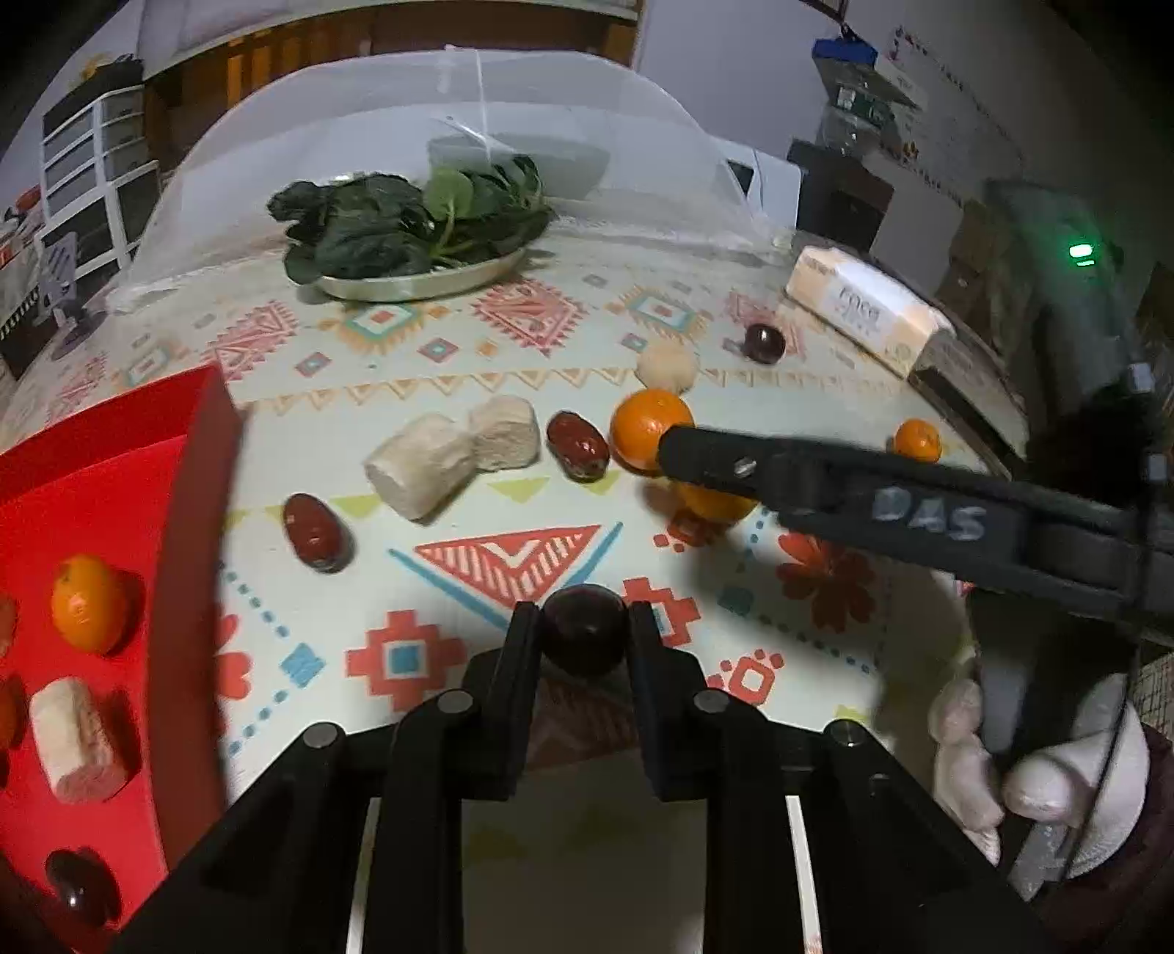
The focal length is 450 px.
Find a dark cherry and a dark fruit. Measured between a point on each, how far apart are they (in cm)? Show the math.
Dark cherry: at (585, 621), depth ≈ 11.1 cm
Dark fruit: at (323, 544), depth ≈ 12.7 cm
Difference in the image plane ≈ 8.5 cm
Depth difference = 12.7 - 11.1 = 1.6 cm
Total distance = √(difference in the image plane² + depth difference²) = √(8.5² + 1.6²) = 8.6 cm
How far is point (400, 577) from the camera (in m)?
0.140
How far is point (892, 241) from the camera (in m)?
1.559
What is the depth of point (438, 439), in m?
0.146
